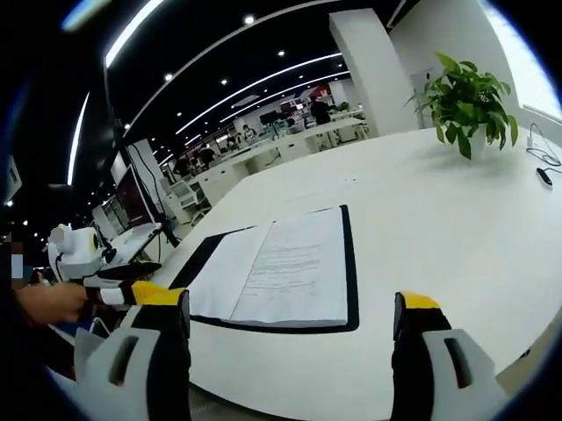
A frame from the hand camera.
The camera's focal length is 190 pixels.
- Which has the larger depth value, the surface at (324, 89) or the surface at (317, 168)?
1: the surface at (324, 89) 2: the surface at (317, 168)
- 1
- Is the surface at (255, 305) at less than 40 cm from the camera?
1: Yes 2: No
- 1
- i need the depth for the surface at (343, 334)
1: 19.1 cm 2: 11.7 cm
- 1
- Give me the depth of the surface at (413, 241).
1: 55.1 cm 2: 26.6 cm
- 2
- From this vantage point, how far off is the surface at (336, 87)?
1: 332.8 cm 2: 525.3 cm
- 2
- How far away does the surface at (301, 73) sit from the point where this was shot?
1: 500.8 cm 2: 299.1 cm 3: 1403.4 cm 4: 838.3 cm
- 1
